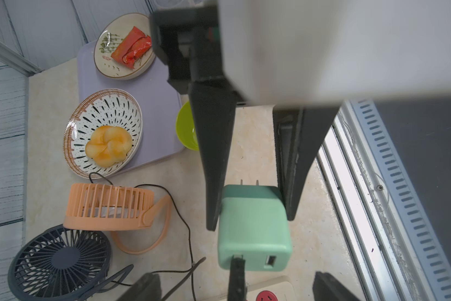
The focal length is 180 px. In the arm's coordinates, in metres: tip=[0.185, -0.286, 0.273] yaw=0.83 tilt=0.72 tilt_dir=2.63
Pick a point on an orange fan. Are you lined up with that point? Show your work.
Orange fan: pixel (103, 207)
Where the gripper would land if it went straight down: (230, 276)
Gap right in the image ≈ -0.222 m
Gap up in the image ≈ 0.043 m
Image right, in the arm's axes = (cos(yaw), sin(yaw)) = (cos(0.83), sin(0.83)) = (0.675, 0.738)
Image up, in the arm's axes = (-sin(yaw), cos(yaw)) = (-0.738, 0.675)
Move = gap right × image right + gap up × image up = -0.222 × (0.675, 0.738) + 0.043 × (-0.738, 0.675) = (-0.182, -0.135) m
Goal = tip + move = (0.185, -0.286) + (-0.182, -0.135) = (0.003, -0.421) m
Distance to move = √((-0.182)² + (-0.135)²) = 0.227 m
Lined up (within 0.02 m)? 0.227 ≥ 0.02, so no
